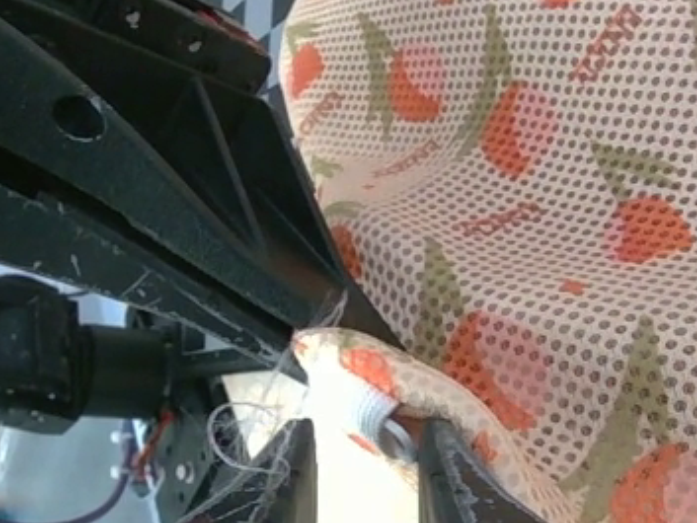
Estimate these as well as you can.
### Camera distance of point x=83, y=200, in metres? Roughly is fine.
About 0.17 metres from the camera.

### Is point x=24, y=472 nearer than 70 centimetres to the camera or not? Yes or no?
No.

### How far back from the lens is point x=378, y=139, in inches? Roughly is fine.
About 9 inches from the camera.

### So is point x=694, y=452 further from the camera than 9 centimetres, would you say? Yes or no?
Yes.

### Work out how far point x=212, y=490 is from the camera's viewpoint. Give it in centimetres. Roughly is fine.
It's roughly 54 centimetres from the lens.

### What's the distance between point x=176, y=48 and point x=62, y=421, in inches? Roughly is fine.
Close to 15 inches.

